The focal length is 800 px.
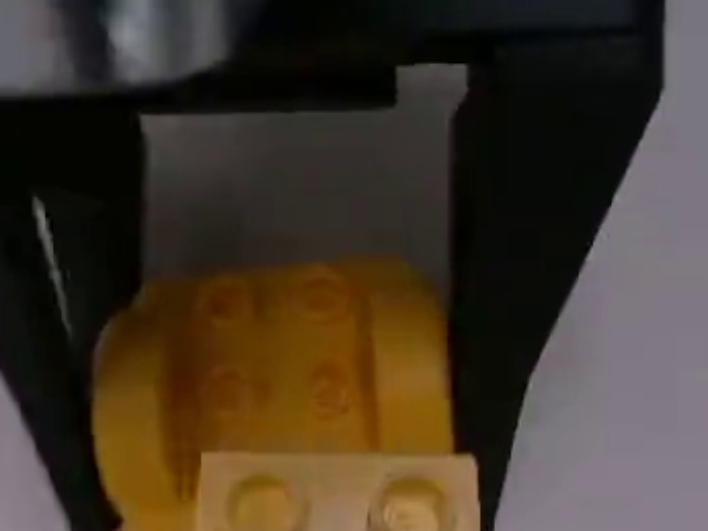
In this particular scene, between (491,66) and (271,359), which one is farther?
(271,359)

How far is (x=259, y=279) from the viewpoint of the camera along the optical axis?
130 millimetres

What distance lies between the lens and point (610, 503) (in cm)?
14.3

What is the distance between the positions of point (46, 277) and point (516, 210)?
0.215 feet

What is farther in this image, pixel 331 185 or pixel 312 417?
pixel 331 185

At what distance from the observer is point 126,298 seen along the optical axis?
145 mm

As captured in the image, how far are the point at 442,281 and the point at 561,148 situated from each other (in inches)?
2.83

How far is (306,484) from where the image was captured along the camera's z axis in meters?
0.089

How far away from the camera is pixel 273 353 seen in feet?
0.412

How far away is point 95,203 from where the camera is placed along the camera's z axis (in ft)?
0.451

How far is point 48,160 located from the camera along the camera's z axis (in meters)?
0.117

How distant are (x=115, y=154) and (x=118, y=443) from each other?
5.4cm

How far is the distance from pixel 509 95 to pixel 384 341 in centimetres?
3.9

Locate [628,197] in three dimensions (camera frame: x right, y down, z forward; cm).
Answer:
(5.8, -1.4, 17.2)

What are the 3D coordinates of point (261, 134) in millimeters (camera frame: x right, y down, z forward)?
(-21, -29, 181)

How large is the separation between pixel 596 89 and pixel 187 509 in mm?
84

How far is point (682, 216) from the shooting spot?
170 mm

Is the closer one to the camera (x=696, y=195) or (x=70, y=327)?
(x=70, y=327)

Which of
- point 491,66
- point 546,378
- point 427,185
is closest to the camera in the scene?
point 491,66

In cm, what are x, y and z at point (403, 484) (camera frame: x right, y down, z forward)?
(0.6, 2.5, 8.8)

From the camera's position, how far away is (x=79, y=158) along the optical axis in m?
0.128

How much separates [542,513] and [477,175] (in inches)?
2.88

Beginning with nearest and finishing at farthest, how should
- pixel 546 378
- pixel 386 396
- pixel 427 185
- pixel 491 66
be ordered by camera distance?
pixel 491 66 → pixel 386 396 → pixel 546 378 → pixel 427 185
